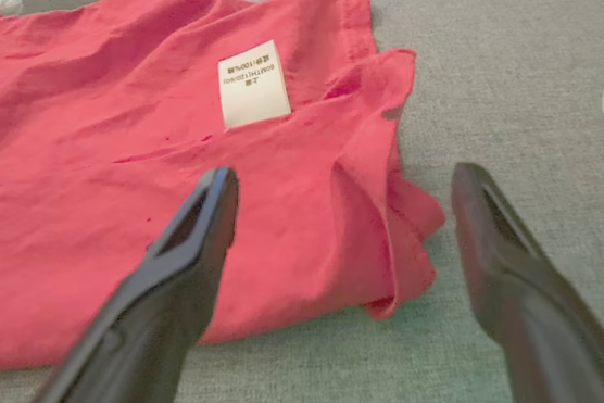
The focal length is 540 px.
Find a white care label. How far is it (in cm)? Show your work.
Position in the image: (254, 100)
Edge pixels: (220, 92), (283, 76)
Size in pixels = √((283 - 220)² + (92 - 76)²) = 65 px
True size ≈ 2.6 cm
Distance from the camera = focal length × true size / size in pixels = 540 × 2.6 / 65 = 21.6 cm
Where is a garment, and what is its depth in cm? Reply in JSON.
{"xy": [3, 160], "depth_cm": 23.7}
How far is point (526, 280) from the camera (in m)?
0.078
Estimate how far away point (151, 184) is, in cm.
20.3
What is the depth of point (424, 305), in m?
0.170
